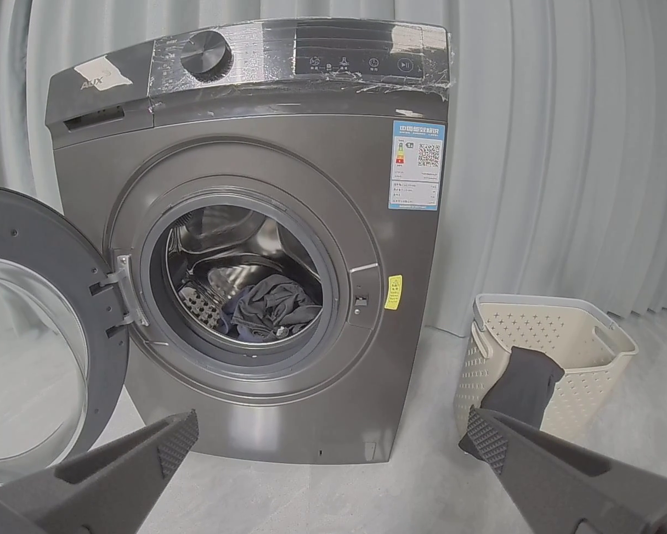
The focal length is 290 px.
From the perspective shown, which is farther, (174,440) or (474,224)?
(474,224)

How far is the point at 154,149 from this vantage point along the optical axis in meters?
0.328

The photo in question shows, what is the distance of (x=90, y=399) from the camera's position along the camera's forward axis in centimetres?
34.7

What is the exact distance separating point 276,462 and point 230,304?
0.397 metres

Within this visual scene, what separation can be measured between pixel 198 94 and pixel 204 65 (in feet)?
0.126

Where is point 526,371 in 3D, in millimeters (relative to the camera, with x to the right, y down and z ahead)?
(355, 190, 446)

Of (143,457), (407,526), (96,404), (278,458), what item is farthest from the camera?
(278,458)

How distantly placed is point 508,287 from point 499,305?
1.342 feet

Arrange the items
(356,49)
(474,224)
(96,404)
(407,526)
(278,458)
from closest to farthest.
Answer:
(356,49) → (96,404) → (407,526) → (278,458) → (474,224)

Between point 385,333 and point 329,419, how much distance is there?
229 mm

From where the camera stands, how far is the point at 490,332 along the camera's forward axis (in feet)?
1.762

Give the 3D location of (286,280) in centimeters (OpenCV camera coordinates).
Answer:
(-10.5, 3.0, 63.3)

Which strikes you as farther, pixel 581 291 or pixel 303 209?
pixel 581 291

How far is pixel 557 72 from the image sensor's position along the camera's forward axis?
27.08 inches

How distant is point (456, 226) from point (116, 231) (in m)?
0.984

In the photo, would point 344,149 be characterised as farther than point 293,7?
No

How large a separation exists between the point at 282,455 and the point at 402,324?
43.5cm

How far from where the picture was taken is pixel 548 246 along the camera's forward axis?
96.5cm

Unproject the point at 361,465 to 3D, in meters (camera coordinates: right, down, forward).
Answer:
(0.069, 0.482, 0.605)

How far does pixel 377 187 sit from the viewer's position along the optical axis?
353 millimetres

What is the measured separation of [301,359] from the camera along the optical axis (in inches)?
18.26

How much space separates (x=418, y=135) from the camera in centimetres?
32.7

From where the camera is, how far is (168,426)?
79 mm
